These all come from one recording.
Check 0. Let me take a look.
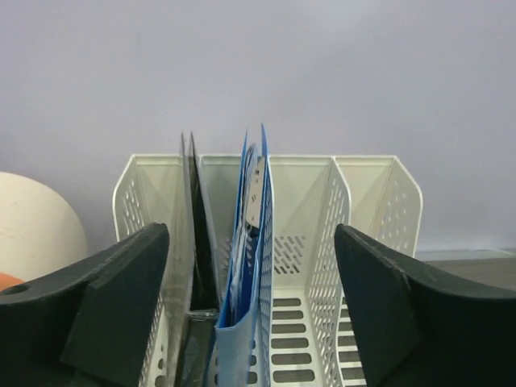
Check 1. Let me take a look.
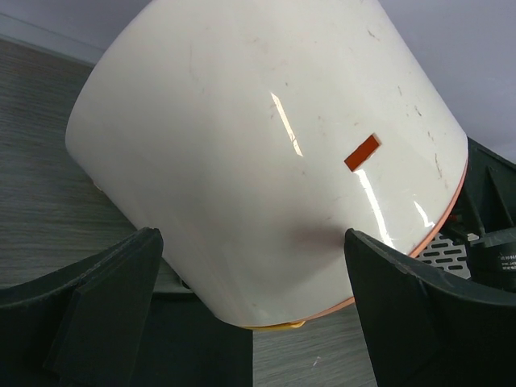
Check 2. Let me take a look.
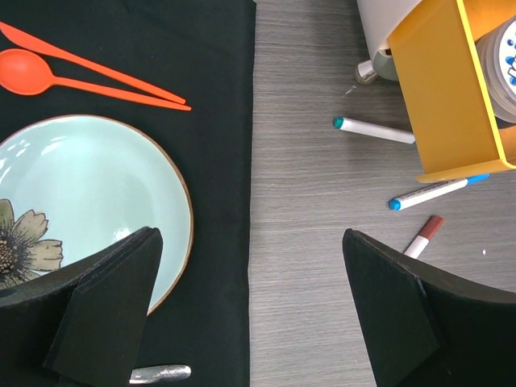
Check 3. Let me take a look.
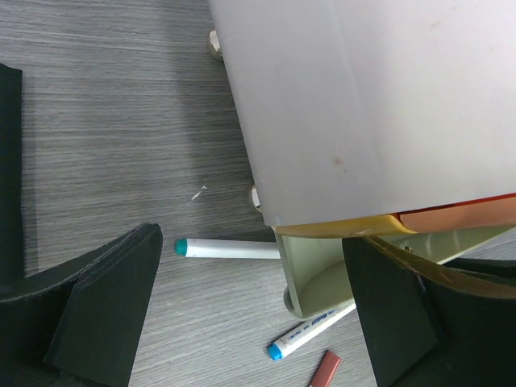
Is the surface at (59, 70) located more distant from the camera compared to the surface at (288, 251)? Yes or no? yes
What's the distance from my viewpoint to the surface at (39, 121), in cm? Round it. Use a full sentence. In this image, the depth of the surface at (39, 121) is roughly 21 cm.
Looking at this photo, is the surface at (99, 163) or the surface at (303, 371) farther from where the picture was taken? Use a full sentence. Between the surface at (99, 163) and the surface at (303, 371), the greater distance from the camera belongs to the surface at (303, 371).
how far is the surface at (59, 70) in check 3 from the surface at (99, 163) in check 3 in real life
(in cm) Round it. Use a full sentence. The Euclidean distance from the surface at (99, 163) in check 3 to the surface at (59, 70) in check 3 measures 7 cm.
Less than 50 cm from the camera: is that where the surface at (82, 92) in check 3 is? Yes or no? yes
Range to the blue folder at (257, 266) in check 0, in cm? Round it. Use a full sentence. The estimated depth of the blue folder at (257, 266) in check 0 from the camera is 18 cm.
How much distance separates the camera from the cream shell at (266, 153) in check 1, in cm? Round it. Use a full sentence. The cream shell at (266, 153) in check 1 has a depth from the camera of 15 cm.
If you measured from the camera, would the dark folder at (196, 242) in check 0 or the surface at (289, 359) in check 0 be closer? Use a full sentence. Of the two, the dark folder at (196, 242) in check 0 and the surface at (289, 359) in check 0, the one nearest the camera is the dark folder at (196, 242) in check 0.
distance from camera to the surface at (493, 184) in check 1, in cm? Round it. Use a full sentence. The scene depth at the surface at (493, 184) in check 1 is 24 cm.
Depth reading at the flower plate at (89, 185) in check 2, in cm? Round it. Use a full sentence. Seen from the camera, the flower plate at (89, 185) in check 2 lies at a depth of 30 cm.
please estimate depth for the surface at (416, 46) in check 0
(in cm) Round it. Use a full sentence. Relative to the camera, the surface at (416, 46) in check 0 sits at a depth of 42 cm.
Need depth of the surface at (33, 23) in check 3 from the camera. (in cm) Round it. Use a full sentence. The surface at (33, 23) in check 3 appears at a camera distance of 21 cm.
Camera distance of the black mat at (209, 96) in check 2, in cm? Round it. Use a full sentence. From where the picture was taken, the black mat at (209, 96) in check 2 is about 32 cm away.
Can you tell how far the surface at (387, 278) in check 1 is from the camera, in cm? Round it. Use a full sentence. The range from the camera to the surface at (387, 278) in check 1 is 10 cm.
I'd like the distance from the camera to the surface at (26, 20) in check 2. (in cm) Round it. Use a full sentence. The distance from the camera to the surface at (26, 20) in check 2 comes out to 30 cm.
